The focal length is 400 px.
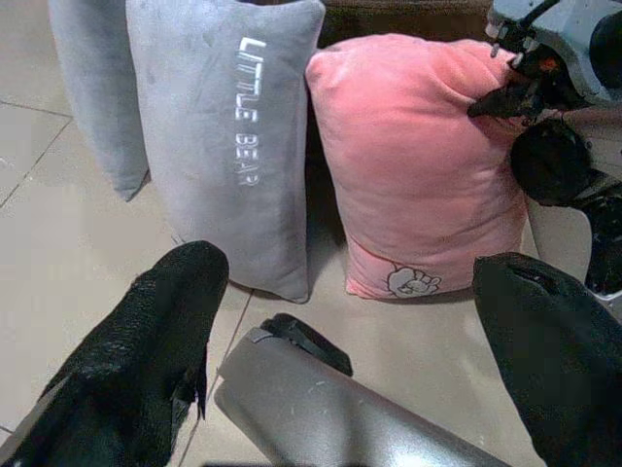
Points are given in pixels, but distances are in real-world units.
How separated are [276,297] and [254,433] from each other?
1.483 feet

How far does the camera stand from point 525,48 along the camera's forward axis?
12.20 inches

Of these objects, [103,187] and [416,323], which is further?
[103,187]

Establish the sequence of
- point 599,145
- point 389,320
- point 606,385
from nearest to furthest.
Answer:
point 606,385, point 599,145, point 389,320

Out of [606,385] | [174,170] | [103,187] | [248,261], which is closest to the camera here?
[606,385]

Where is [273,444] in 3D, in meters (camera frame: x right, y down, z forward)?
(-0.022, 0.109, 0.203)

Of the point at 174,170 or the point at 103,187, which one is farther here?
the point at 103,187

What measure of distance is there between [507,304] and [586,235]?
429mm

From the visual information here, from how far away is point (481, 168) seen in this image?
0.429 m

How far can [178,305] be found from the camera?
7.1 centimetres

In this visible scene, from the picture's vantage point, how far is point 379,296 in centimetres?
63.8

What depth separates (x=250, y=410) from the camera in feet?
0.753

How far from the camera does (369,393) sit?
0.653 ft

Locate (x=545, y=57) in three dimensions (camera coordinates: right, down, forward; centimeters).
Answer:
(17.6, -13.5, 30.3)

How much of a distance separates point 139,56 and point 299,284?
38.2 centimetres

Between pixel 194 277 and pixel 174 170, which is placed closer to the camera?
pixel 194 277

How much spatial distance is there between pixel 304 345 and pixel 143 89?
1.215 feet

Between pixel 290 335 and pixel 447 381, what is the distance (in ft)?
1.306

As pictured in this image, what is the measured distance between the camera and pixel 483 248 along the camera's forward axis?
521 mm

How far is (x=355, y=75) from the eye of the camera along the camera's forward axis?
0.377m

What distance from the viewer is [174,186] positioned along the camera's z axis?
19.91 inches

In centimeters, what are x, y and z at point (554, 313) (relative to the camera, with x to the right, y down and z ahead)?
(4.3, 1.5, 7.1)

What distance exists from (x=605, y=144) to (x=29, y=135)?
3.510ft
